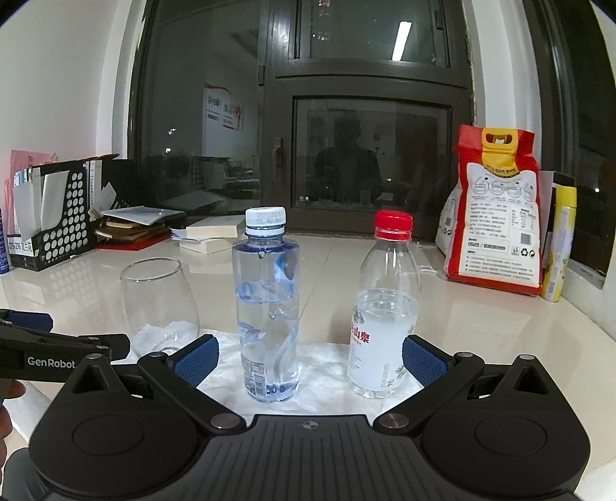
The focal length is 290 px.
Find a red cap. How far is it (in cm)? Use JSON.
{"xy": [392, 225], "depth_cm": 22.7}
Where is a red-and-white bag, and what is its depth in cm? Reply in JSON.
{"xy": [492, 249], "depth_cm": 50.5}
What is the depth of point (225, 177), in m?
1.01
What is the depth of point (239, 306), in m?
0.24
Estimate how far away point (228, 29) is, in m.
0.81
